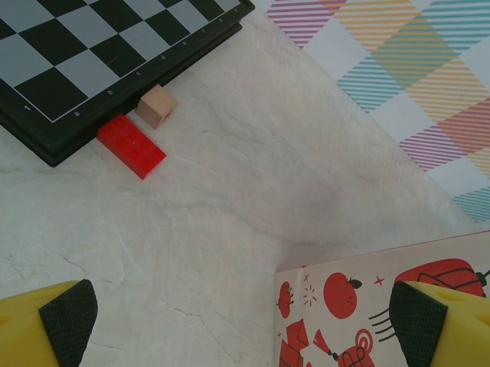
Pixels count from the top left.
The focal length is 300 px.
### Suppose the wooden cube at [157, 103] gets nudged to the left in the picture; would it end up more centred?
no

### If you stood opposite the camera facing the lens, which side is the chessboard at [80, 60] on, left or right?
right

